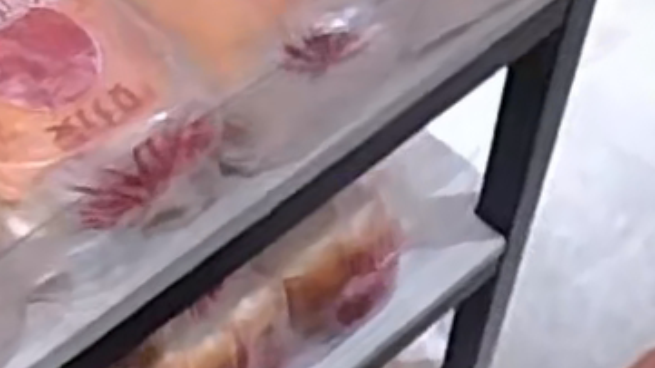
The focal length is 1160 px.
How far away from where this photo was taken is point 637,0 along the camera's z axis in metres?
1.914

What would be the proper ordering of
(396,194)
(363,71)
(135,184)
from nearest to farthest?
(135,184)
(363,71)
(396,194)

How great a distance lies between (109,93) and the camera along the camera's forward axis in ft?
2.001

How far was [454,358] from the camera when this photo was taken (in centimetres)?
143.0

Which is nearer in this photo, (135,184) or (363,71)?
(135,184)

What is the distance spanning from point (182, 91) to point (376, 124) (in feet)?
0.605

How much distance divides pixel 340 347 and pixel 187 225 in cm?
37.6

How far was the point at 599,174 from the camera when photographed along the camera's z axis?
5.895ft

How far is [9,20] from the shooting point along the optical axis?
63.7 centimetres

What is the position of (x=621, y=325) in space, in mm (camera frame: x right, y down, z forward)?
(396, 191, 1655)

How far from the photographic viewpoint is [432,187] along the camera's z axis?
1165mm

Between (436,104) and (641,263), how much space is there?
1017 millimetres

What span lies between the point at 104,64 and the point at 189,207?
10.7 cm

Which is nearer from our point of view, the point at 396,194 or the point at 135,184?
the point at 135,184

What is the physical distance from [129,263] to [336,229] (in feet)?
0.896

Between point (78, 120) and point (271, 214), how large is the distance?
0.168 meters

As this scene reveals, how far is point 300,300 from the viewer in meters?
0.905

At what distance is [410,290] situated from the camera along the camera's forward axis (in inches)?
42.63

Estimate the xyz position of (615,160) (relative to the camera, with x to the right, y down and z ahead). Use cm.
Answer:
(43.0, -3.7, 181.3)

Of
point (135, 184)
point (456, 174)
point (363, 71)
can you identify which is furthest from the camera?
point (456, 174)

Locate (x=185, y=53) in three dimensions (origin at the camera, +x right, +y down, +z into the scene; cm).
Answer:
(-7.6, -7.1, 62.3)

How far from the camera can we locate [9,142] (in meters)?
0.596
